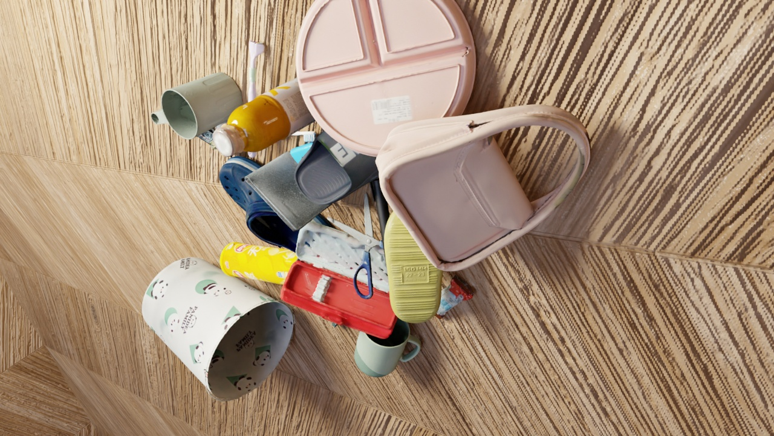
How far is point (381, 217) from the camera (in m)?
0.840
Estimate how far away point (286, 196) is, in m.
0.895
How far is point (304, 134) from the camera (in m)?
0.910
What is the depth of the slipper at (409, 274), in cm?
82.5
